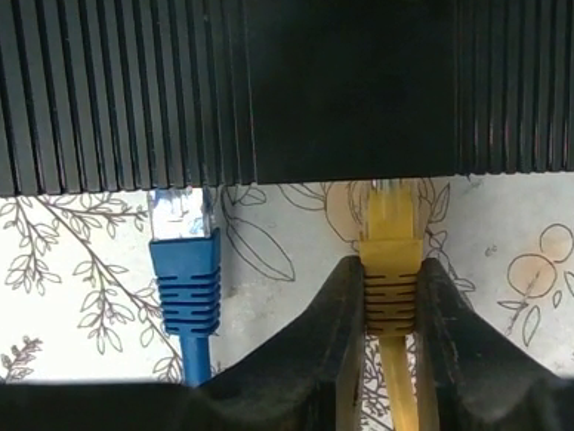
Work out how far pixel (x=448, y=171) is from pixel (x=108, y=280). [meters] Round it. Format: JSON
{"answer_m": 0.08}

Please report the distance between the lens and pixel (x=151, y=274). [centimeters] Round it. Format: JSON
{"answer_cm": 16}

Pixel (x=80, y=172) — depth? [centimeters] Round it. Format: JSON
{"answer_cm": 13}

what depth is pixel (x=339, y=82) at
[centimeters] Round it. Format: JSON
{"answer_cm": 12}

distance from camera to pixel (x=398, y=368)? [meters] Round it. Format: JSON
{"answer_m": 0.14}

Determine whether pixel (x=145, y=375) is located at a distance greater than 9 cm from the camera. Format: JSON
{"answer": true}

